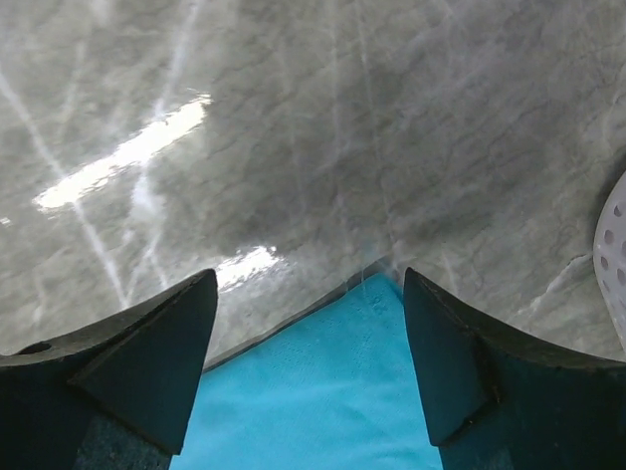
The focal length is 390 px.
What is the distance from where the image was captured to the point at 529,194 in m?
0.16

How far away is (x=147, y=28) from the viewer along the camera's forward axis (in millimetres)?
130

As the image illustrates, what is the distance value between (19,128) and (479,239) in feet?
0.60

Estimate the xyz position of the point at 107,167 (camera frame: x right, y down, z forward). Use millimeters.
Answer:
(-78, -25, 149)

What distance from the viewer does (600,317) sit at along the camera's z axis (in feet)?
0.60

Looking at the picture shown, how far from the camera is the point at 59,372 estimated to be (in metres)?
0.06

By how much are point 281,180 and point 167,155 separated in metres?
0.04

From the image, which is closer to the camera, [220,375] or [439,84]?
[439,84]

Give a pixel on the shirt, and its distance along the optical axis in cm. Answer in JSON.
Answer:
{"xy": [344, 394], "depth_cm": 19.6}

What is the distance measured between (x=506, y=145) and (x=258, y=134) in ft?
0.31

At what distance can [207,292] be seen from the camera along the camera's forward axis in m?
0.14

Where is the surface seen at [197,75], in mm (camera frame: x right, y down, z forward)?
(-40, -56, 136)

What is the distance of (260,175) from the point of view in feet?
0.50

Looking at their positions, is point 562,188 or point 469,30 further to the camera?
point 562,188

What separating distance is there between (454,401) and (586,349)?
144 millimetres

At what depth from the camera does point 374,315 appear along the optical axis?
0.18 meters

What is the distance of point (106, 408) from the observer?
76 mm

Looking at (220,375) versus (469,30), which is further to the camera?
(220,375)
